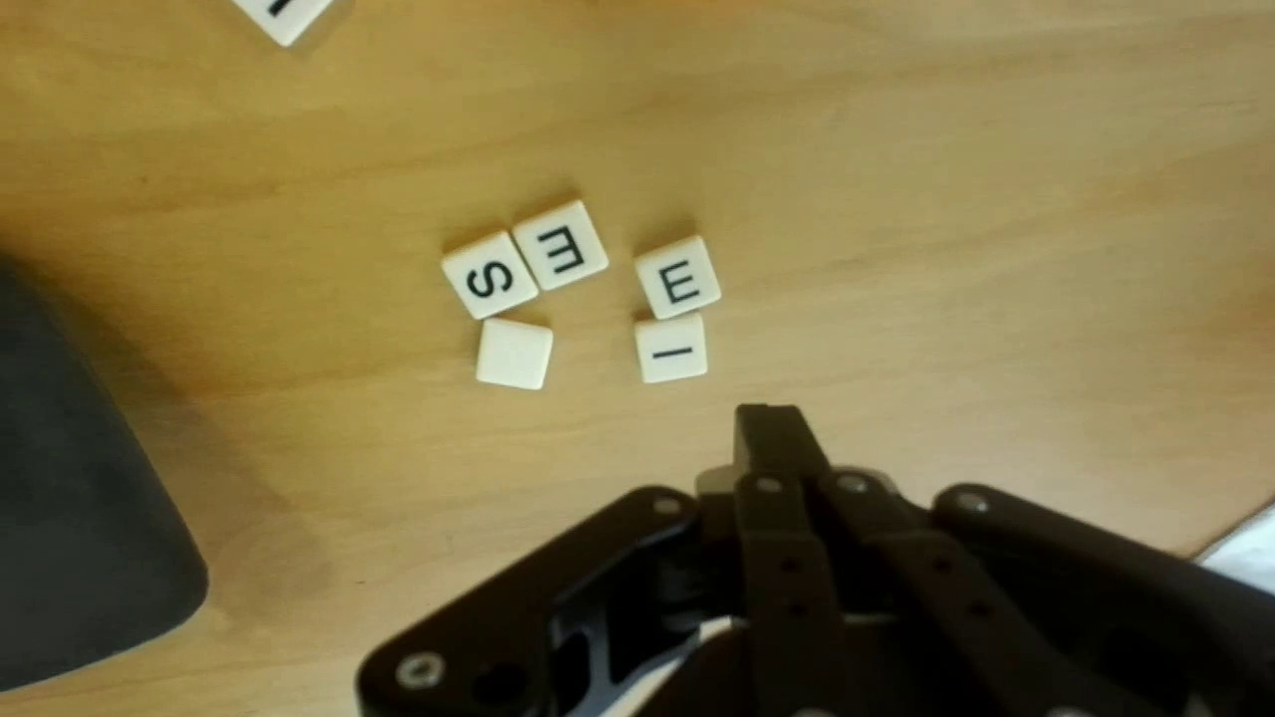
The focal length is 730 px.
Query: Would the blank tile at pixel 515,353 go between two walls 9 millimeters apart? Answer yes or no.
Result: no
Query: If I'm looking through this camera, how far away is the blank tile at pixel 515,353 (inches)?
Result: 7.8 inches from the camera.
